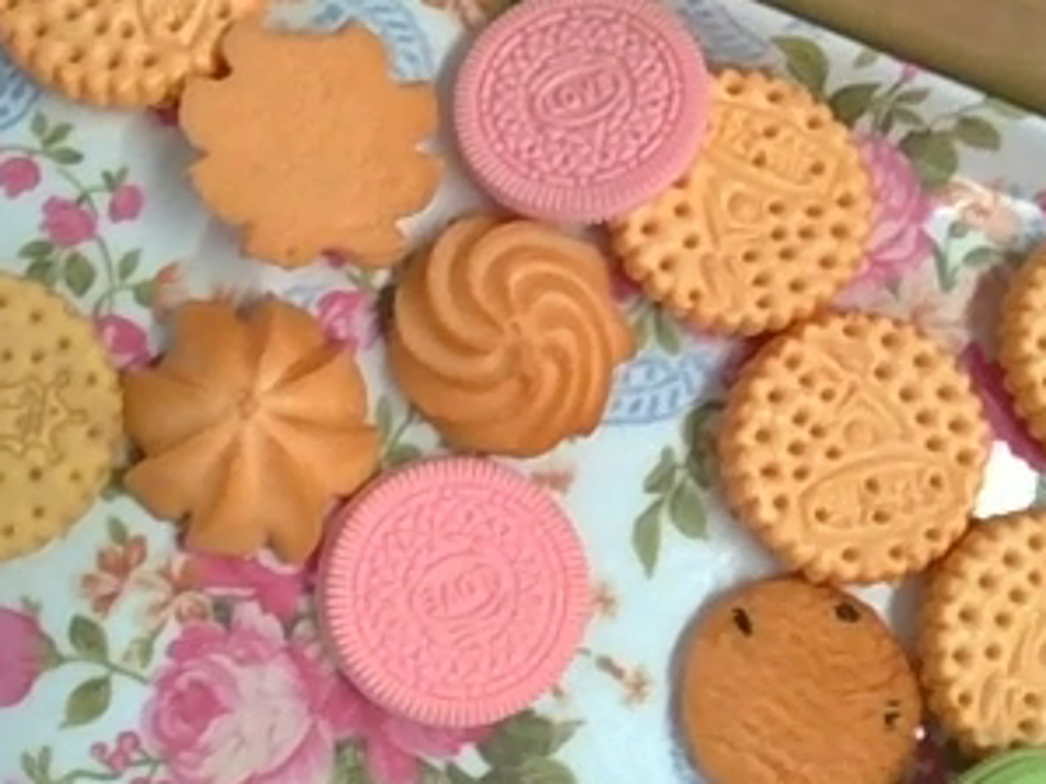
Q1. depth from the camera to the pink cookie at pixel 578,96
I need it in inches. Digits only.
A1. 10.3

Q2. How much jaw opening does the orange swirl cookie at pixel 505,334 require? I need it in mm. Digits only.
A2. 41

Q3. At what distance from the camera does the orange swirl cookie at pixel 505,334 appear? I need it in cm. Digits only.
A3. 25.1

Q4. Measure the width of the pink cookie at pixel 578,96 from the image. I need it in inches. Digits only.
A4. 1.8

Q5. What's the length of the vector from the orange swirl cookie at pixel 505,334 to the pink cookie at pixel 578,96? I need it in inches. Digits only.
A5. 1.7

